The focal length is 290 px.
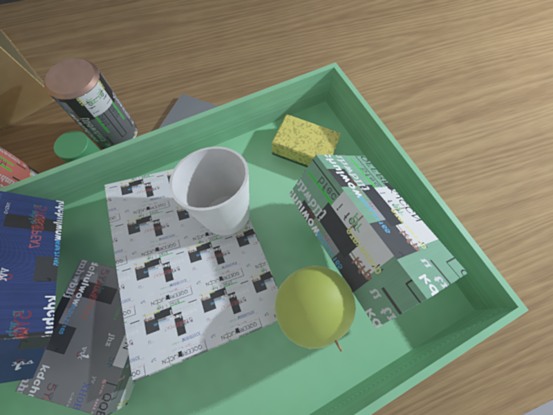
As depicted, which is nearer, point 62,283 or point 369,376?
point 369,376

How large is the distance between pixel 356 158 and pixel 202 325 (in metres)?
0.259

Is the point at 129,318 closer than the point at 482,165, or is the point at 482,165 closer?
the point at 129,318

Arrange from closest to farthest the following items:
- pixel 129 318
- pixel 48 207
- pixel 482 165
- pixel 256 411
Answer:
pixel 129 318, pixel 256 411, pixel 48 207, pixel 482 165

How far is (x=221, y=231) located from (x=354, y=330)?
8.29 inches

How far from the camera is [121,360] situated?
30.3cm

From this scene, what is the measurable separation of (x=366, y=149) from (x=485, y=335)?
0.923 ft

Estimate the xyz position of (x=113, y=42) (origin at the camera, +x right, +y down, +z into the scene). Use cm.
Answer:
(-31.0, -31.4, 54.8)

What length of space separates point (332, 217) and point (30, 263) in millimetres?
310

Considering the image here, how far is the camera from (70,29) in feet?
1.831

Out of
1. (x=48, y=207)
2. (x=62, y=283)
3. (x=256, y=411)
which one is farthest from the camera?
(x=62, y=283)

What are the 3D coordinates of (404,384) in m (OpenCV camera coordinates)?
(0.126, 0.173, 0.282)

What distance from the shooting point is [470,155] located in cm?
47.1

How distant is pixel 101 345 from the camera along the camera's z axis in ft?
1.008

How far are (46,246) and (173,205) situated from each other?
138 mm

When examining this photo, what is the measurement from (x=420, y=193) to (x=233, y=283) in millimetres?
266

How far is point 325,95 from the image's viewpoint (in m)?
0.488

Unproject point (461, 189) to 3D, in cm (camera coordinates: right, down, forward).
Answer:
(28.7, -2.7, 44.7)

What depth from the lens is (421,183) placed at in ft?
1.212

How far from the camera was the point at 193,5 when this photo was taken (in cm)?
59.2

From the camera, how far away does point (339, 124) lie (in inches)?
19.08

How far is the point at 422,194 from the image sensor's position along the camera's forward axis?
0.376 metres

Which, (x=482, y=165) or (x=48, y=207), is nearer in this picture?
(x=48, y=207)
